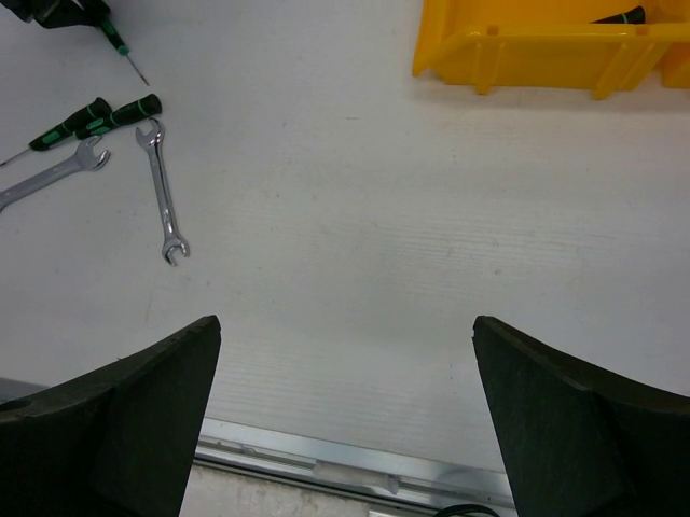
**Is the metal rail at (x=357, y=470) nearer to the camera than the surface at (x=195, y=103), or the other way round? Reply in plain English.**
The nearer to the camera, of the surface at (x=195, y=103) and the metal rail at (x=357, y=470), is the metal rail at (x=357, y=470).

**Is the yellow tray at (x=516, y=55) nearer to the camera than the surface at (x=256, y=402), or the other way round? Reply in plain English.**
The nearer to the camera, of the surface at (x=256, y=402) and the yellow tray at (x=516, y=55), is the yellow tray at (x=516, y=55).

**Is the surface at (x=511, y=478) nearer to the camera than the surface at (x=353, y=485), or the other way round? Reply in plain English.**
The nearer to the camera, of the surface at (x=353, y=485) and the surface at (x=511, y=478), is the surface at (x=511, y=478).

